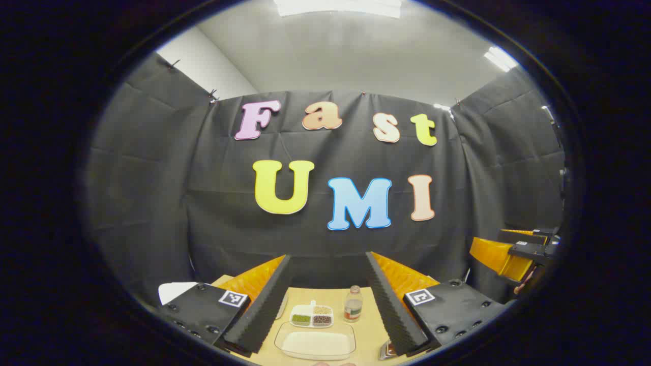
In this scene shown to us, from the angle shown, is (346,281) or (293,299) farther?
(346,281)

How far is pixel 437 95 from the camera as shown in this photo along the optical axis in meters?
1.681

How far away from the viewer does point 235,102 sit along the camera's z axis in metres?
0.935

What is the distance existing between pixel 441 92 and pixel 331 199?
2500 millimetres

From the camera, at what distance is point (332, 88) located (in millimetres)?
2060

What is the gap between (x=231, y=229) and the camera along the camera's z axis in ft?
2.638

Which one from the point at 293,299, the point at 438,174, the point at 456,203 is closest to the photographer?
the point at 293,299

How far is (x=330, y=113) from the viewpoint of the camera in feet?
3.082

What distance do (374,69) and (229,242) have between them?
2607mm

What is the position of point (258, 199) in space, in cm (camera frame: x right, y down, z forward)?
(-38.0, 8.5, 84.5)

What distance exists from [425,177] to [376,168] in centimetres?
32.2

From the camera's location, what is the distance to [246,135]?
911 millimetres

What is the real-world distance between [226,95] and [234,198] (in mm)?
1592

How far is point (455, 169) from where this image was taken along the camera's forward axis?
0.750 m

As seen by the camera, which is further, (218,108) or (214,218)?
(218,108)

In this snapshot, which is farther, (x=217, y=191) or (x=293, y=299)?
(x=217, y=191)

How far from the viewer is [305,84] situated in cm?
197.6

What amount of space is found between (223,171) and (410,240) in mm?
1213

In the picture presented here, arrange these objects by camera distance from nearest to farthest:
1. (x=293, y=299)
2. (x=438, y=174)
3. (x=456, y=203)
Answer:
(x=293, y=299)
(x=456, y=203)
(x=438, y=174)

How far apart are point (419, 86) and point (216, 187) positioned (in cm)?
273.4

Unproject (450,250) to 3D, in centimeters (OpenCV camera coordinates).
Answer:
(67.8, 40.7, 62.7)

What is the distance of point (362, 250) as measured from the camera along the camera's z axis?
821 millimetres

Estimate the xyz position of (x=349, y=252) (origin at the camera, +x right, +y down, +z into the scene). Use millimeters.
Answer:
(127, 420, 824)
